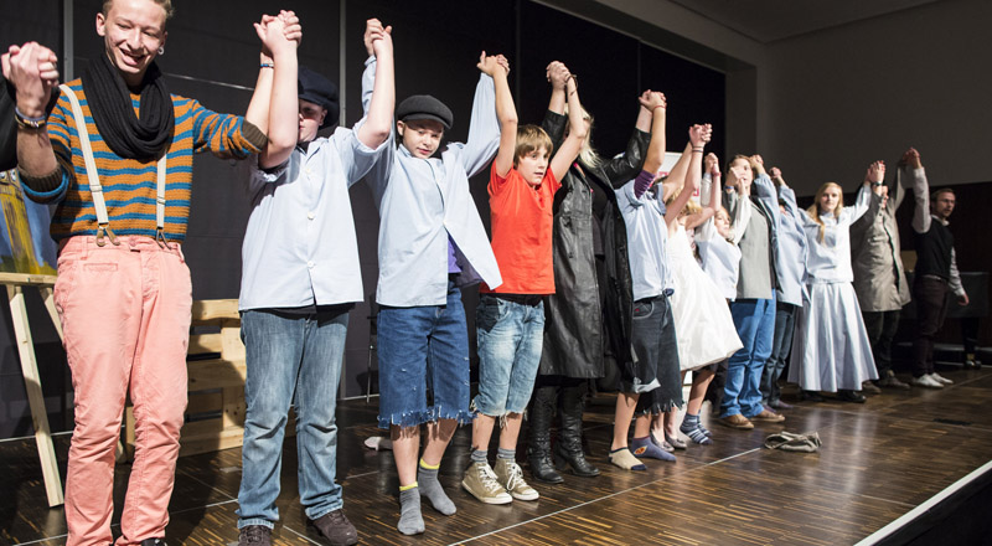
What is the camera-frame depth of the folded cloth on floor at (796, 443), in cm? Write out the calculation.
Edge pixels: (764, 441), (822, 443)
Real size parallel to the image plane ≈ 28.9 cm
Apparent size = sqrt((822 - 764)^2 + (443 - 441)^2) = 58 px
Focal length ≈ 710 px
Depth = focal length * real size / apparent size = 710 * 28.9 / 58 = 353.8 cm
